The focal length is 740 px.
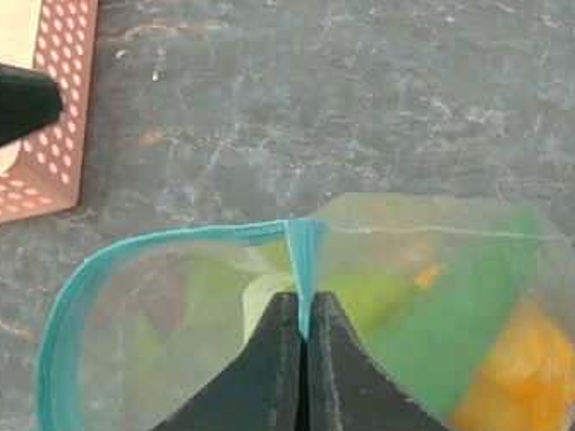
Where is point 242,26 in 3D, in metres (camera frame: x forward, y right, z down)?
(0.584, -0.034, -0.148)

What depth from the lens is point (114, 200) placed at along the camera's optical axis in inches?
21.87

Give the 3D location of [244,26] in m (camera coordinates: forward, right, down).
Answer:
(0.583, -0.033, -0.148)

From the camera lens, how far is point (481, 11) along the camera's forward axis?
0.51 m

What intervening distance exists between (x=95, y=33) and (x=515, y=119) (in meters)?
0.36

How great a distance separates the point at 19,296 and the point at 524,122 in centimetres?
37.4

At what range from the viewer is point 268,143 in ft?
1.73

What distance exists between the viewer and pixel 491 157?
0.46 meters

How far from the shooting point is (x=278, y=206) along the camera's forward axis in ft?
1.65

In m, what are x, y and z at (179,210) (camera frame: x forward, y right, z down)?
(0.531, -0.076, -0.004)

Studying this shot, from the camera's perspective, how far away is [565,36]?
480mm

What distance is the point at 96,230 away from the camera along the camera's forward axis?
54.8 centimetres

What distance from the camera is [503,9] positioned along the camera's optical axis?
50.6 cm

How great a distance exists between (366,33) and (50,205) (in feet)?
0.86

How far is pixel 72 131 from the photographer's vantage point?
22.43 inches
